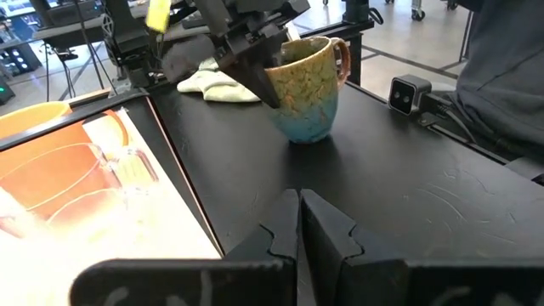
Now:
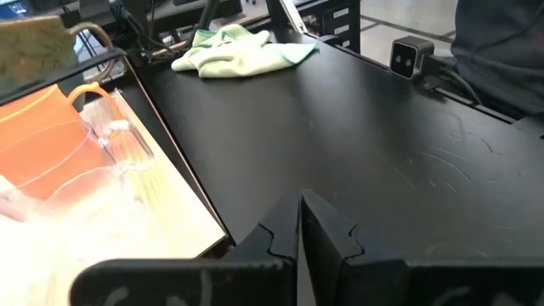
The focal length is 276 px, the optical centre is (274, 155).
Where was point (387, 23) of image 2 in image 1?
[386, 54]
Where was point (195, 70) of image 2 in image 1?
[200, 93]
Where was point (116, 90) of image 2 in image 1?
[122, 109]
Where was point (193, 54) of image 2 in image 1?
[199, 78]
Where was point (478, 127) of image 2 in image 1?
[473, 166]
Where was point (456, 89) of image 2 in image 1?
[451, 127]
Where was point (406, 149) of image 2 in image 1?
[403, 183]
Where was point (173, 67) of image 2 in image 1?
[179, 88]
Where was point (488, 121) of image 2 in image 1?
[482, 160]
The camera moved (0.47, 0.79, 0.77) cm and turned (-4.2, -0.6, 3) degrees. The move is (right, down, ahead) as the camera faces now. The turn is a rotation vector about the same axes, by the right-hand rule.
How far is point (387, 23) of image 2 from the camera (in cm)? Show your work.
Same point in image 1: (386, 54)
Lens distortion: small
Without the rotation = (386, 54) rotated by (4.2, 0.6, -3) degrees = (387, 24)
Parallax in y = 24 - 23 = 1 px, too small to triangulate
Depth by eye ≈ 275.2 cm
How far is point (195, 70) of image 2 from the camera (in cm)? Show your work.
Same point in image 1: (200, 93)
Lens distortion: small
Without the rotation = (200, 93) rotated by (4.2, 0.6, -3) degrees = (198, 76)
Parallax in y = 76 - 70 = 6 px, too small to triangulate
Depth by eye ≈ 57.5 cm
